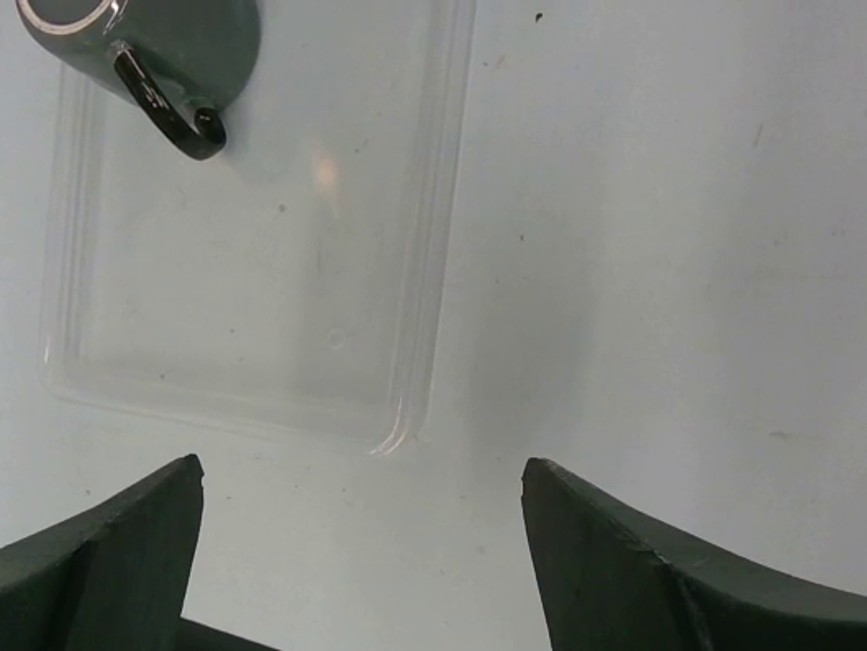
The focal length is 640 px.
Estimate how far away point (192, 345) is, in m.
0.38
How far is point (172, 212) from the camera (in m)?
0.38
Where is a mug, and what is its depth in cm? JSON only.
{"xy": [179, 58], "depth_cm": 31.4}
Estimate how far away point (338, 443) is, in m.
0.35
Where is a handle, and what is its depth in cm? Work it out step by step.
Location: (200, 138)
Edge pixels: (113, 67), (222, 148)
Size in the image = √((222 - 113)² + (148 - 67)²) = 136 px
Actual size ≈ 6.3 cm
Distance from the camera = focal length × actual size / size in the image = 640 × 6.3 / 136 = 29.6 cm
